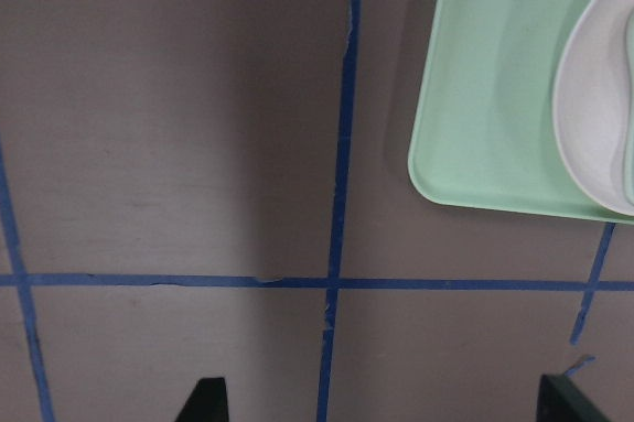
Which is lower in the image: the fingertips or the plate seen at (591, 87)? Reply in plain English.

In the image, the fingertips appear lower than the plate seen at (591, 87).

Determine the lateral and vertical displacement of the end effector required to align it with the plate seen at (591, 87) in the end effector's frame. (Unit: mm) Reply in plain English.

Aligning the claw with the plate seen at (591, 87) in the end effector's frame takes 172 mm to the right and 121 mm up.

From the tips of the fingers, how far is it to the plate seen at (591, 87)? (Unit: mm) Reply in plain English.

The Euclidean distance from the gripper fingertips to the plate seen at (591, 87) is 342 mm.

